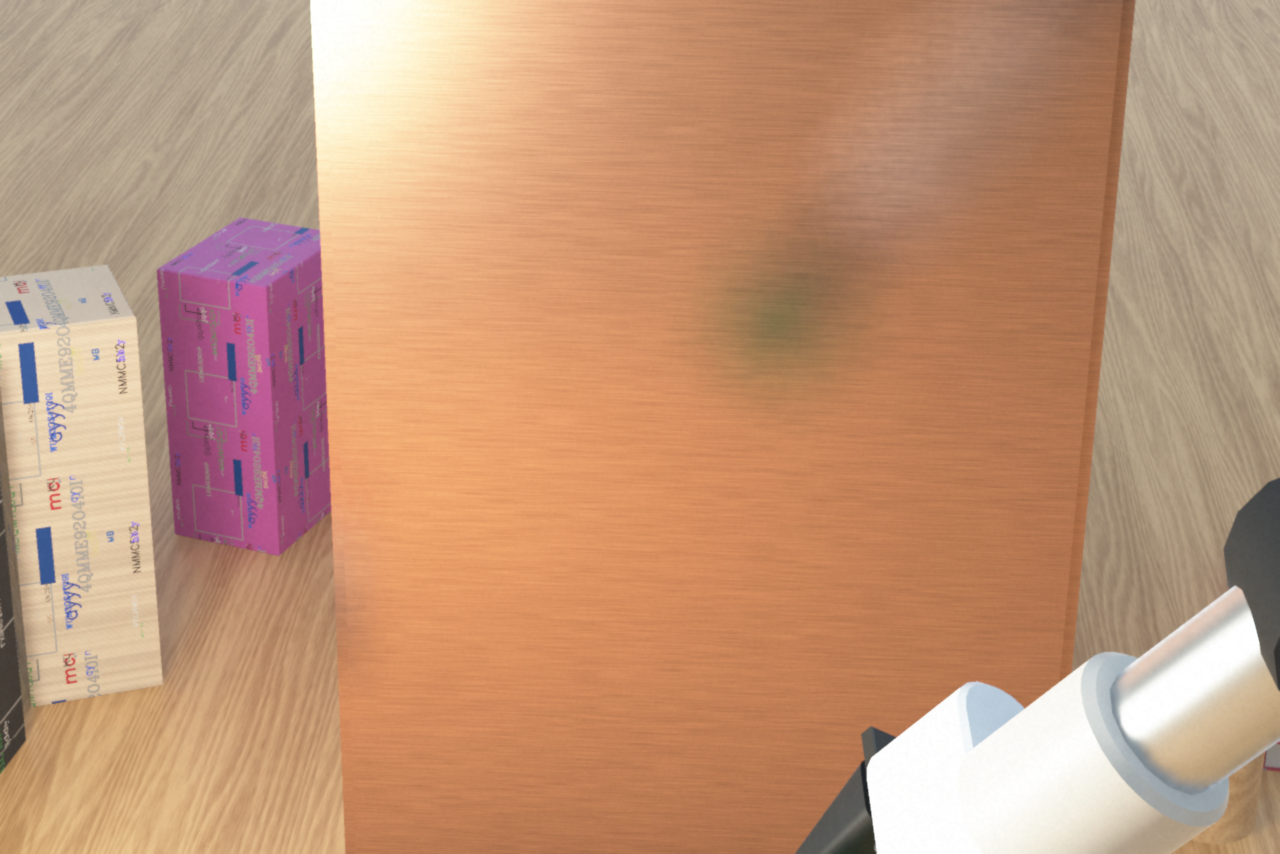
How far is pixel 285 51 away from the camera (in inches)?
93.07

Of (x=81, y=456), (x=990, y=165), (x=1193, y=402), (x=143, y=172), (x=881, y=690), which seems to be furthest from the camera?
(x=143, y=172)

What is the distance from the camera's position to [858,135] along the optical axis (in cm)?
102.1

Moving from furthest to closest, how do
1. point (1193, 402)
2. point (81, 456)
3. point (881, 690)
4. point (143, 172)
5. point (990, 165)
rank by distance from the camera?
point (143, 172) > point (1193, 402) > point (81, 456) > point (881, 690) > point (990, 165)

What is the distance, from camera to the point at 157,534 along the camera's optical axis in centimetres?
148.5

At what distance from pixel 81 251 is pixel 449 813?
2.804 feet

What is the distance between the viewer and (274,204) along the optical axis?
1.991 metres

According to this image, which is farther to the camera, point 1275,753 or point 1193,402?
point 1193,402

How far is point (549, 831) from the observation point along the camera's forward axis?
1.164 metres

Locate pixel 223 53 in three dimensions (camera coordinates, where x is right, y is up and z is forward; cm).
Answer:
(-37.9, 33.9, 235.6)

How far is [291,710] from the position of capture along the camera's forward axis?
1.310m

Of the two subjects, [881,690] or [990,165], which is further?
[881,690]

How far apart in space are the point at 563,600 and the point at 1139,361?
730mm

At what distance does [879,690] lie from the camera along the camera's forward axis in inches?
44.29

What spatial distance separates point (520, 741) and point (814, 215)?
0.910 ft

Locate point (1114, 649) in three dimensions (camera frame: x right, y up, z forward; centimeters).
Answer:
(25.2, -11.8, 137.8)

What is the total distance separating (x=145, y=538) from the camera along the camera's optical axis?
129.3cm

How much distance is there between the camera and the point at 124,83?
7.443ft

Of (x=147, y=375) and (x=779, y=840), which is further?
(x=147, y=375)

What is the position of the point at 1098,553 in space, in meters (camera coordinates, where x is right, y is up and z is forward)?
(0.262, -0.072, 1.479)

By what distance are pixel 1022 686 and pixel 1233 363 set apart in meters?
0.673

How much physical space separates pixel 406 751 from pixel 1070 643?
0.295 m

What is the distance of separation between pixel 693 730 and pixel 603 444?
143 millimetres
